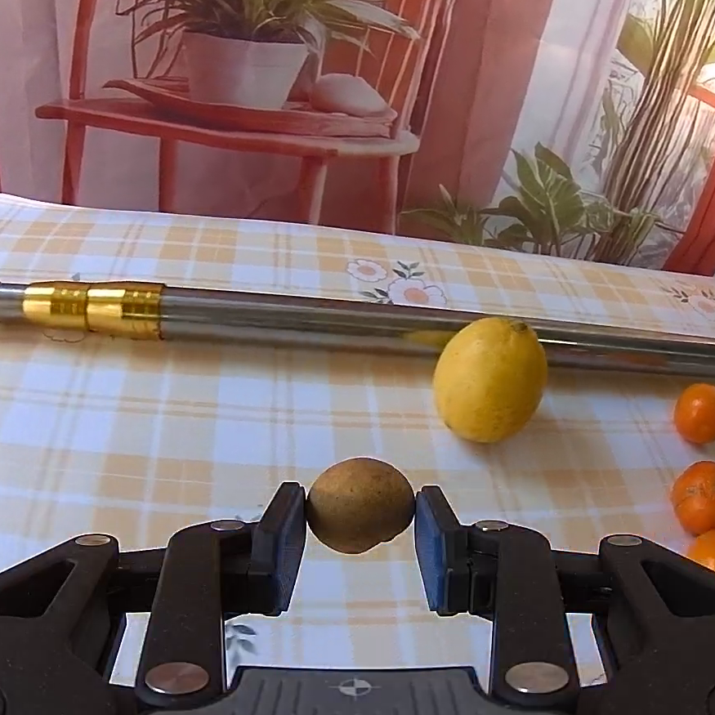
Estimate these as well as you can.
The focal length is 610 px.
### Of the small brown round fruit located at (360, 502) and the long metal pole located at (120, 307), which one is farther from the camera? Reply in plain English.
That's the long metal pole.

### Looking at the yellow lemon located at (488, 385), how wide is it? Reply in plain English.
It measures about 0.051 m.

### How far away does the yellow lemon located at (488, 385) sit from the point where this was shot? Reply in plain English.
Around 0.275 m.

